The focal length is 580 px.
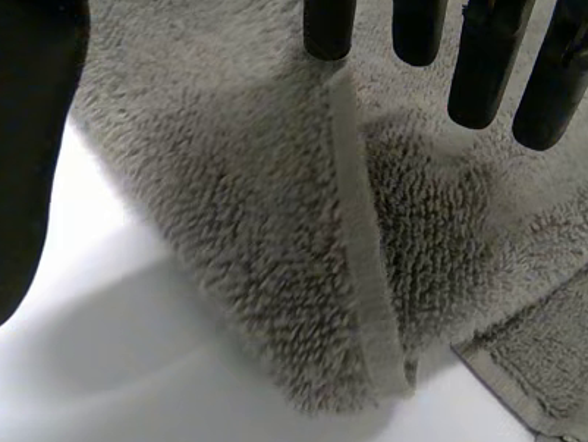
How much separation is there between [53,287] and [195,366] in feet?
0.14

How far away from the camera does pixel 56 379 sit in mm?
140

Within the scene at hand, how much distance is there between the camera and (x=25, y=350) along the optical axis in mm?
143

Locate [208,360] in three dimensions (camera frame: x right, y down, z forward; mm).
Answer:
(-22, 36, 149)

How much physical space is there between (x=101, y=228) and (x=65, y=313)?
0.03 meters

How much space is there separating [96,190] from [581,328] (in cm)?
15.7

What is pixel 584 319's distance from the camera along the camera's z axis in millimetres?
183

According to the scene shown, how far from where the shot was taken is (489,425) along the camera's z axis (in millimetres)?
154

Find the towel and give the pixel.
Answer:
[280, 244]

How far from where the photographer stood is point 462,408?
155mm

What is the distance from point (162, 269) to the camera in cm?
16.1

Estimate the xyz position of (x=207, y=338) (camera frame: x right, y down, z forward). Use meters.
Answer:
(-0.023, 0.031, 0.152)

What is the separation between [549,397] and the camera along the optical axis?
16.3cm

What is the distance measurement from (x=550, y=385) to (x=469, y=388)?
2.7 cm

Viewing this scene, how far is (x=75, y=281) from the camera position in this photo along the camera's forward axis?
0.510ft
